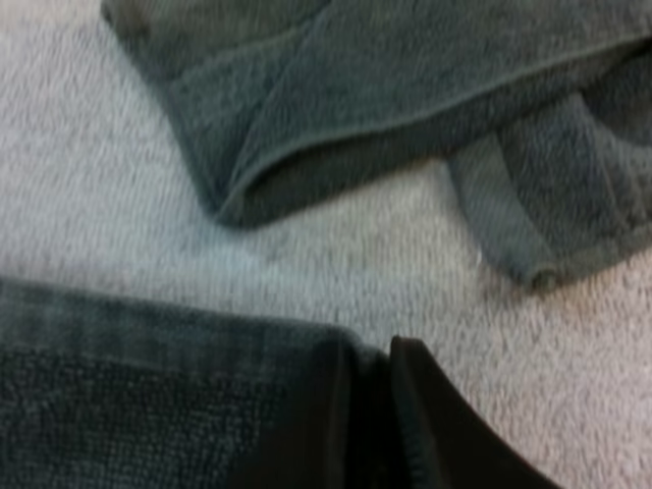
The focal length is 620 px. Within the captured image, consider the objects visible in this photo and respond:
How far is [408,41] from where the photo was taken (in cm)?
20.4

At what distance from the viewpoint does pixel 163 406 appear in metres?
0.175

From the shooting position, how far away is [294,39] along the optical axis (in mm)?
217

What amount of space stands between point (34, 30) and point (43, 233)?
0.087 m

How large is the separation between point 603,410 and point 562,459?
0.065 ft

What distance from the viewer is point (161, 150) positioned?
8.43 inches

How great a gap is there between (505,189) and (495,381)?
2.50 inches

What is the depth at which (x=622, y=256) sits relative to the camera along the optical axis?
0.199 metres

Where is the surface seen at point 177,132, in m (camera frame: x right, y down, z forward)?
(-0.053, -0.041, 0.213)

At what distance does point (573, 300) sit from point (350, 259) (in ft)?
0.232

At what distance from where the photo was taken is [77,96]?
0.728 ft

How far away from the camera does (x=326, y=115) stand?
0.642ft

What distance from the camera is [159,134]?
21.7 centimetres

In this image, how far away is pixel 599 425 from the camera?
179 millimetres

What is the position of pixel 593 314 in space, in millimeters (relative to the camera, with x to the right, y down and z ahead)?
(81, 19, 194)

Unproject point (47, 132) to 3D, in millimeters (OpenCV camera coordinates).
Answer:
(-98, -42, 215)

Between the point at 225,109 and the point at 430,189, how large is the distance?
2.93 inches
